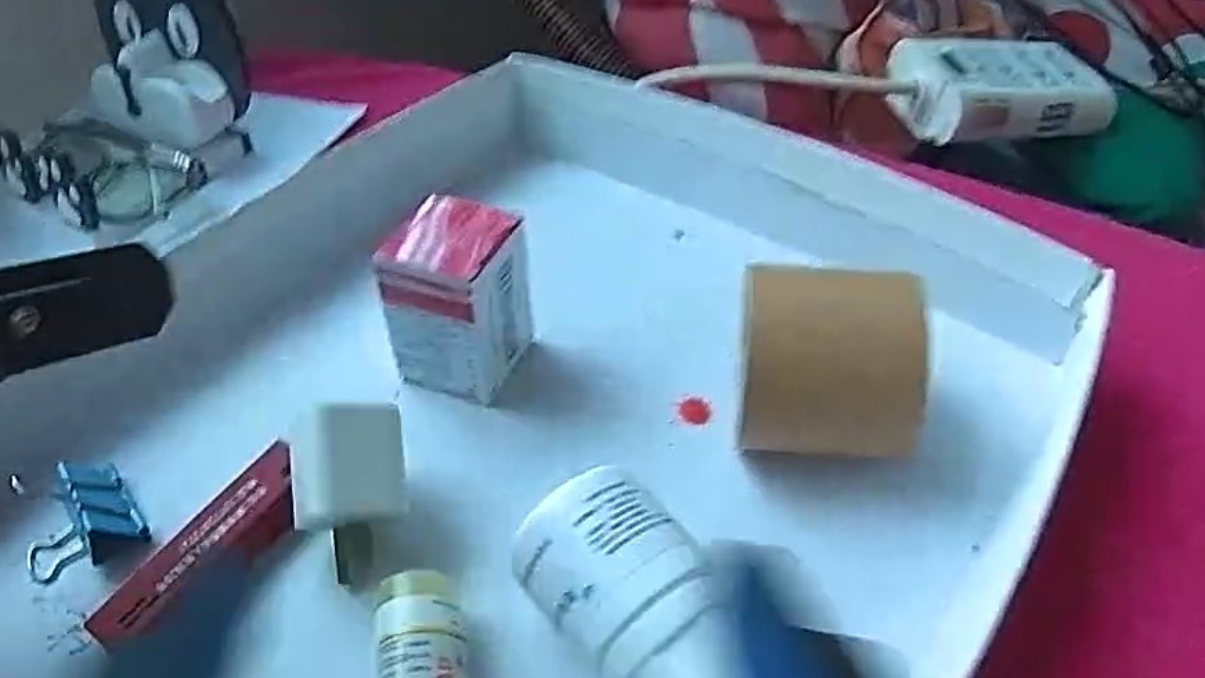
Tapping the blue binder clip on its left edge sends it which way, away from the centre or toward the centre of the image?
toward the centre
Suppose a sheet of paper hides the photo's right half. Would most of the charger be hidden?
no
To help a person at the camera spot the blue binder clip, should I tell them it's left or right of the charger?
left
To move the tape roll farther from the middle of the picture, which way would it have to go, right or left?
right
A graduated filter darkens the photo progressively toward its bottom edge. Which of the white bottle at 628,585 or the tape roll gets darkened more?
the white bottle
